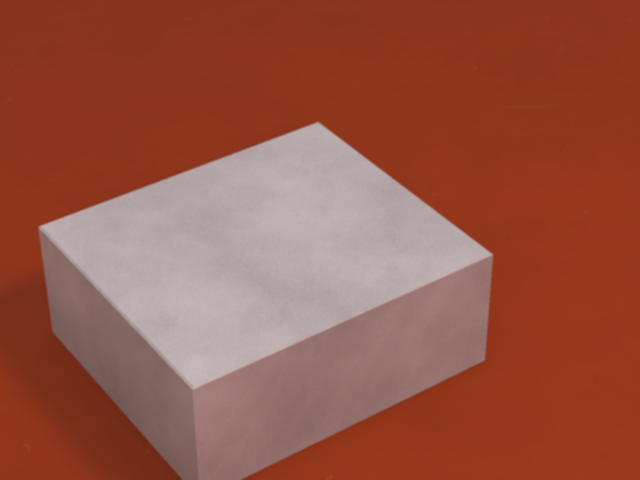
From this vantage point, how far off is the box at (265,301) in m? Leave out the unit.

0.571

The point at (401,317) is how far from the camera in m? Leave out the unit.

0.581

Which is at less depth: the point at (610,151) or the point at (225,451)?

point at (225,451)

